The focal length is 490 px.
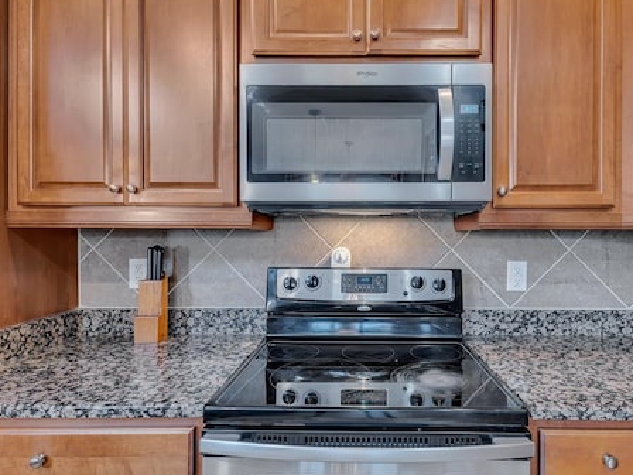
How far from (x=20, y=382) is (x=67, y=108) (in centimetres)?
80

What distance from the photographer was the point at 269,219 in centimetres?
175

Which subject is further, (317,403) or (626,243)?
(626,243)

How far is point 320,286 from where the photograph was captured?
5.71 feet

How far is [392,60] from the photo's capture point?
1456 mm

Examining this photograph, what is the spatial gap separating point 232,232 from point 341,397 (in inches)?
34.5

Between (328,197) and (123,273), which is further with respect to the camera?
(123,273)

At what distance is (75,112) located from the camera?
61.3 inches

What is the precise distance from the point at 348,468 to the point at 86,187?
1135 mm

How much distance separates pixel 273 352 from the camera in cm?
162

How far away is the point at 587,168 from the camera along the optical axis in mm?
1394

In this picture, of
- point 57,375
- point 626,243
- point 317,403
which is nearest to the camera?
point 317,403

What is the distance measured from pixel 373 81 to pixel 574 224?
0.75 m

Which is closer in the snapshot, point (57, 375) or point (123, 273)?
point (57, 375)

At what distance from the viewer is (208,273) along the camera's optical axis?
1862 mm

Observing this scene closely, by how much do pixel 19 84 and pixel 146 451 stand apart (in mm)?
1163

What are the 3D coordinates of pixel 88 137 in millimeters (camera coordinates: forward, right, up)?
(1556, -691, 304)

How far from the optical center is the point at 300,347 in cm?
169

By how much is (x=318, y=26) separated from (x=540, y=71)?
0.68 m

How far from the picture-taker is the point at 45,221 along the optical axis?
159 cm

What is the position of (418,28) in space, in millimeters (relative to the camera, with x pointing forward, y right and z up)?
(1437, 309, 627)

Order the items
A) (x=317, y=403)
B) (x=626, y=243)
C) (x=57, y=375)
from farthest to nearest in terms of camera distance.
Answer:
(x=626, y=243) > (x=57, y=375) > (x=317, y=403)

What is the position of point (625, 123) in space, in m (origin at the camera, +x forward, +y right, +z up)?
(1.37, 0.92, 0.34)
